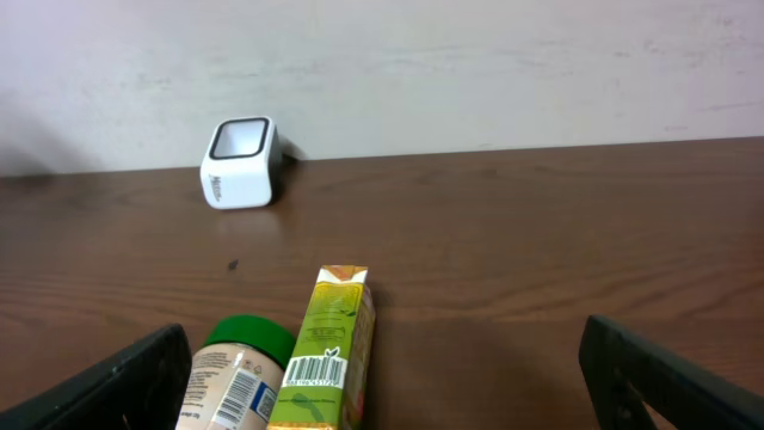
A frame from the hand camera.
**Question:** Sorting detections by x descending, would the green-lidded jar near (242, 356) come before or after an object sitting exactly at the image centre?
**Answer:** After

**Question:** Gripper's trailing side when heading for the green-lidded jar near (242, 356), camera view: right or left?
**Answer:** Right

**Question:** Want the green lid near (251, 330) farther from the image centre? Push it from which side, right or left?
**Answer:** Right

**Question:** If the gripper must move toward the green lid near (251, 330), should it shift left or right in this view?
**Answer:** Left

